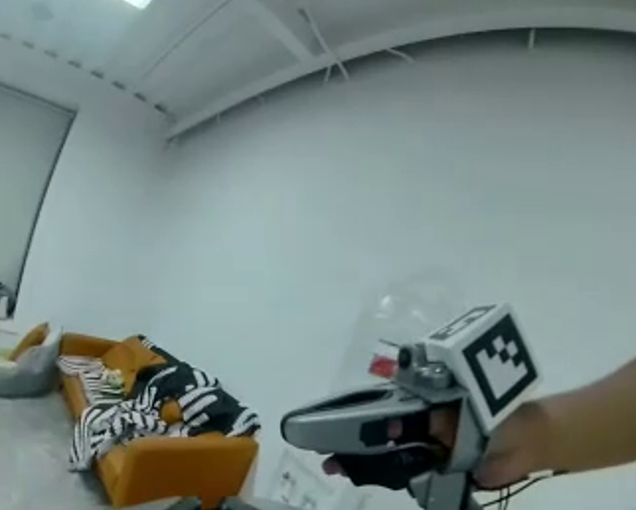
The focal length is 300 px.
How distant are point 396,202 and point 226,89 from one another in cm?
196.5

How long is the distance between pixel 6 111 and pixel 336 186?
10.116 ft

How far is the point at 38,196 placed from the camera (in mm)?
2147

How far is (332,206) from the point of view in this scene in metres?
1.62

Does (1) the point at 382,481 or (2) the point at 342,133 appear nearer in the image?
(1) the point at 382,481

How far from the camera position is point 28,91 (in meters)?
1.98

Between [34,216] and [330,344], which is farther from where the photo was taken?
[34,216]

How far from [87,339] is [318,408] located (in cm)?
246.3

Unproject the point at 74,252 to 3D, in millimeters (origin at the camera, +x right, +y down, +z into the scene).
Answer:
(-2243, -171, 2251)

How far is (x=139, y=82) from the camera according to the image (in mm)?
2490

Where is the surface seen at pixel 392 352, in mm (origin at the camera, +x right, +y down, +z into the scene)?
(220, 265, 855)

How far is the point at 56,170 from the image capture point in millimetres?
2151

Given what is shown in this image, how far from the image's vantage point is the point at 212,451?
1.01 m

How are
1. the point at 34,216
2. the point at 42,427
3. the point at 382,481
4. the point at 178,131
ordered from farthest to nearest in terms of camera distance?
the point at 178,131, the point at 34,216, the point at 42,427, the point at 382,481

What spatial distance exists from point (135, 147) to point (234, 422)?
288.6cm

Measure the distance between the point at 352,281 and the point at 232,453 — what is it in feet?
3.15

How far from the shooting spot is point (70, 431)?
1208mm

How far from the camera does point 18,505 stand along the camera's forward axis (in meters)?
0.51

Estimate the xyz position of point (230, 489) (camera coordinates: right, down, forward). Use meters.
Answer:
(-0.355, 1.128, 1.117)

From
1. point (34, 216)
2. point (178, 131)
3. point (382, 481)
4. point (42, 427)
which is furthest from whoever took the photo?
point (178, 131)

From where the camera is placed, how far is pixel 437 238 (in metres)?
1.28

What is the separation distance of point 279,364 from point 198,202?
158.3cm

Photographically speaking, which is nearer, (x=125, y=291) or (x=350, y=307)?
(x=350, y=307)
